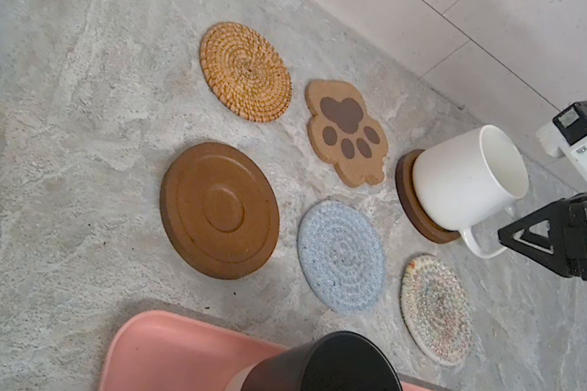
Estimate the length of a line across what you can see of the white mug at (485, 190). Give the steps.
True span ≈ 11.5 cm
Edge pixels: (430, 217), (526, 171)
Span in pixels = √((526 − 430)² + (217 − 171)²) = 106 px
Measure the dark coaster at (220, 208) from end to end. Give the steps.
True span ≈ 10.8 cm
Edge pixels: (188, 149), (250, 273)
Span in pixels = √((250 − 188)² + (273 − 149)²) = 139 px
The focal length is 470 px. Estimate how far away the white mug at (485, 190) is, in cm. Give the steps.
Depth = focal length × true span ÷ span in pixels = 470 × 11.5 ÷ 106 = 51.0 cm
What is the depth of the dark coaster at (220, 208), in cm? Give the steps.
Depth = focal length × true span ÷ span in pixels = 470 × 10.8 ÷ 139 = 36.5 cm
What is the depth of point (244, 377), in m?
0.33
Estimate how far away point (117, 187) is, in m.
0.36
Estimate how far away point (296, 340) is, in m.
0.39
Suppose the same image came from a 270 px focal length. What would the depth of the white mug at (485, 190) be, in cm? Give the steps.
Depth = focal length × true span ÷ span in pixels = 270 × 11.5 ÷ 106 = 29.3 cm
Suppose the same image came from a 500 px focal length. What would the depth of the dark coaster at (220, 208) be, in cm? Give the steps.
Depth = focal length × true span ÷ span in pixels = 500 × 10.8 ÷ 139 = 38.8 cm
